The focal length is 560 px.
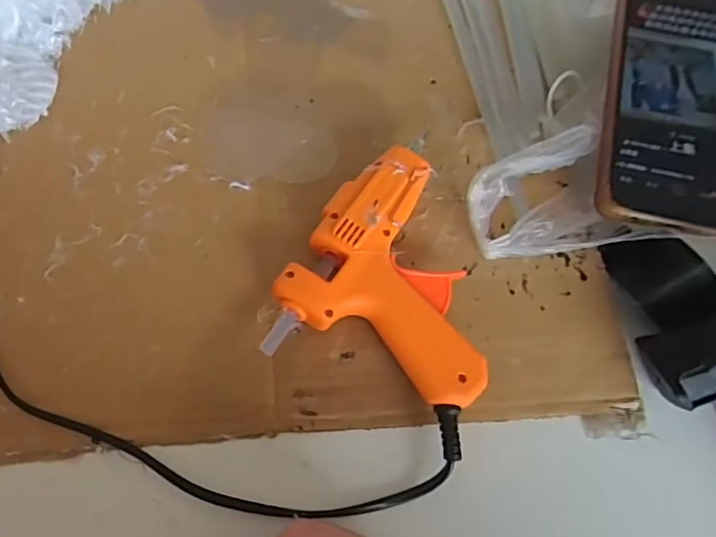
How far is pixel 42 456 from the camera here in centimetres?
24.7

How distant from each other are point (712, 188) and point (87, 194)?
343 mm

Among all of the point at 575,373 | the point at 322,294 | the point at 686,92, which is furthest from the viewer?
the point at 686,92

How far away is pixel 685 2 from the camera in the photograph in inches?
15.41

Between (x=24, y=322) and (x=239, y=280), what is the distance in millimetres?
115

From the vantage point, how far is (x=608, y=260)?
13.62 inches

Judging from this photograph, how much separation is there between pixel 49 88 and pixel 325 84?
6.71 inches

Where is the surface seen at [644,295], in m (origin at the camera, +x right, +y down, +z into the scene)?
(0.146, 0.016, 0.329)

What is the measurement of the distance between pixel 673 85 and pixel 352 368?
25.0 centimetres

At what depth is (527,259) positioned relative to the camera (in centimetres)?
34.3

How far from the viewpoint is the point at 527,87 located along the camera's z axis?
39.1 centimetres

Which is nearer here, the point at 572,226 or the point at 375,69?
the point at 572,226

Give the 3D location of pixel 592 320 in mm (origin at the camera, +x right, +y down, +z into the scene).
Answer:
(123, 30, 332)

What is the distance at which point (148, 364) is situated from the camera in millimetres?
273

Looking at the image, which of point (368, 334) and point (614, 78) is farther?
point (614, 78)

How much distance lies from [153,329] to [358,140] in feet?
0.551

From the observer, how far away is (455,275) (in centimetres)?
31.4

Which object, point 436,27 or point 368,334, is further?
point 436,27

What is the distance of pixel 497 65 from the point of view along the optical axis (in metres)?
0.398

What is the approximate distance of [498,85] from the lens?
39.1 cm

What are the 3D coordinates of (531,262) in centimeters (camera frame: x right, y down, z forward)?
(9.4, -0.2, 34.2)

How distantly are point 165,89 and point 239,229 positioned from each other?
0.359ft

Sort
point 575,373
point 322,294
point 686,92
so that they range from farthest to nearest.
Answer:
point 686,92 > point 575,373 > point 322,294
